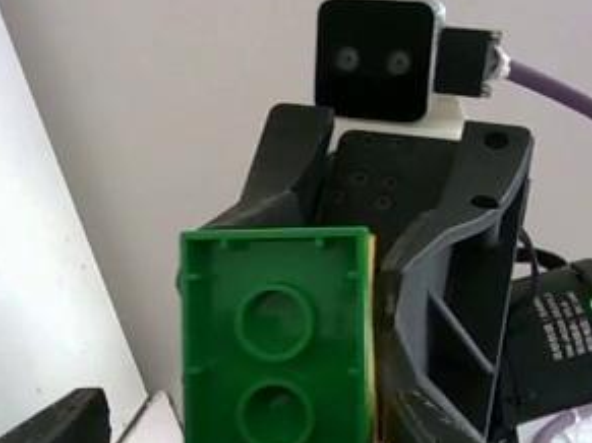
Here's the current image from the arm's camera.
> the spot at pixel (7, 179) further than 0.8 m from cam
Answer yes or no.
No.
> Can you measure the spot at pixel (456, 324) to the spot at pixel (60, 102) (m)? Tell me briefly.
Looks like 0.664 m.
> Work out which of the spot at pixel (320, 137) and the spot at pixel (60, 102) is closer to the camera. Answer in a sentence.
The spot at pixel (320, 137) is in front.
